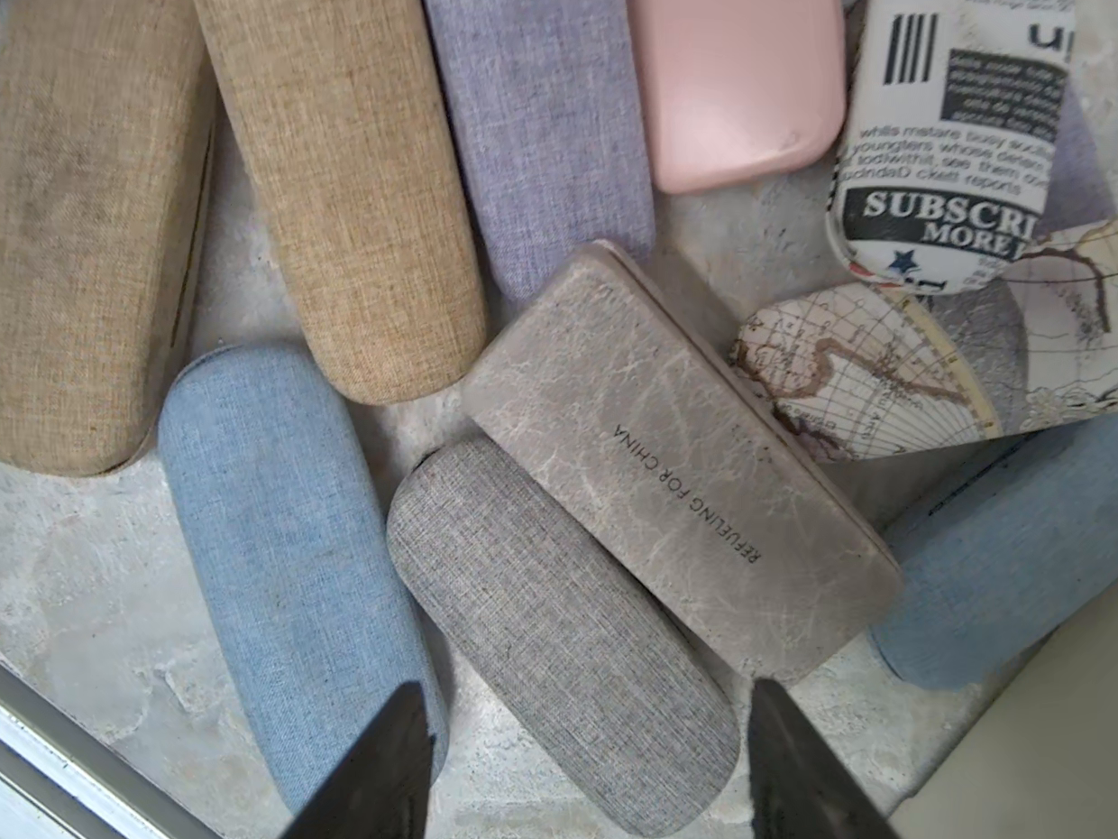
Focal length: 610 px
Input: Do you know how wide the grey case at (x=554, y=633) is?
Output: 6.0 centimetres
Input: How far back from the lens is the marbled case at (x=677, y=462)?
Output: 19.9 centimetres
Input: Work out how long the grey case at (x=554, y=633) is.
Output: 15.8 centimetres
Input: What distance is the grey case at (x=554, y=633) from the camera at?
Output: 20.9 centimetres
